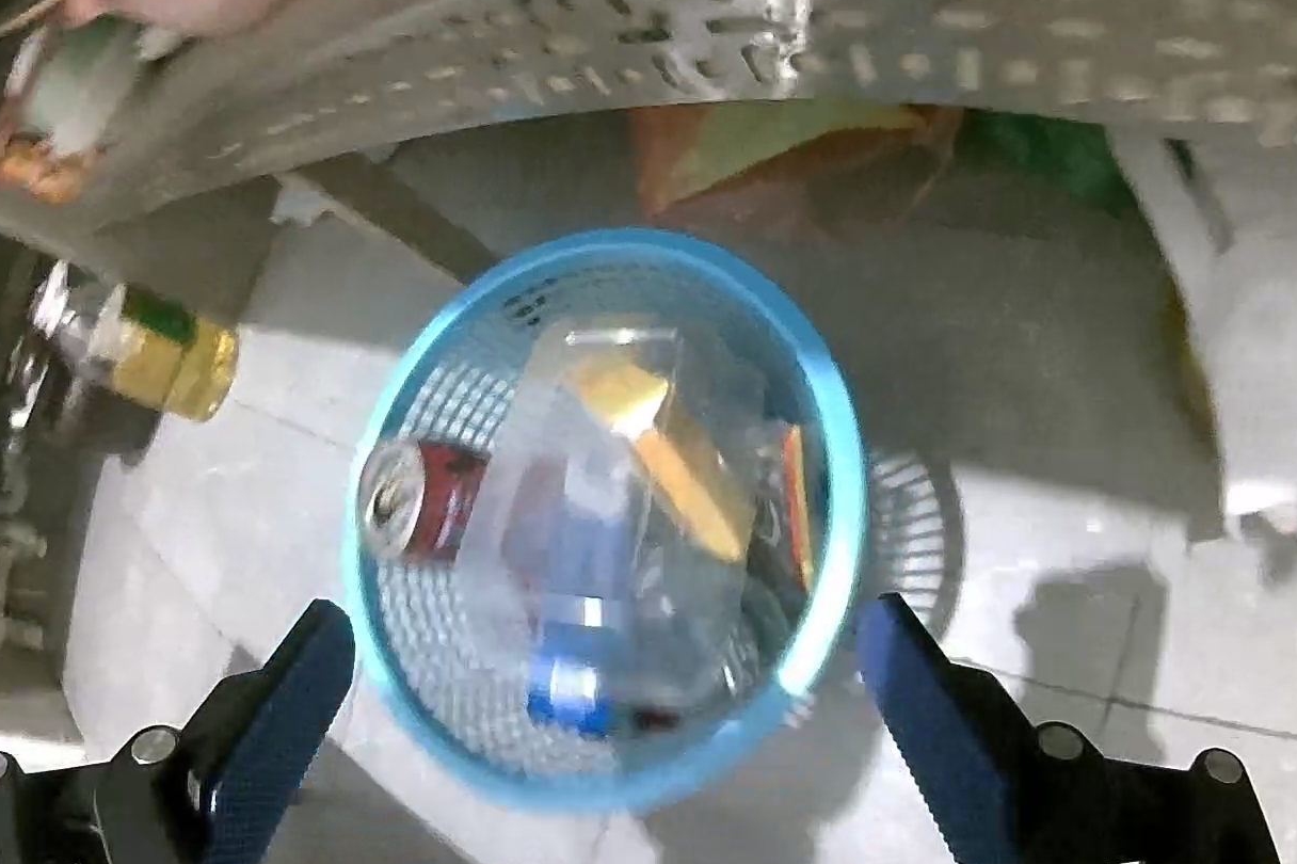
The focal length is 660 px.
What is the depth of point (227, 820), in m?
0.062
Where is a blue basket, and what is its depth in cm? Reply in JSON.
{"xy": [452, 387], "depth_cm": 34.6}
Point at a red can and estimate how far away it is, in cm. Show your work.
Location: (417, 493)
Endpoints: (418, 558), (424, 442)
Apparent span = sqrt((424 - 418)^2 + (558 - 442)^2) = 116 px
Actual span ≈ 5.3 cm
Depth = focal length * actual span / apparent span = 660 * 5.3 / 116 = 30.2 cm
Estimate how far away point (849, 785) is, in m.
0.355
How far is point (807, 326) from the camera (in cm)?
23.1
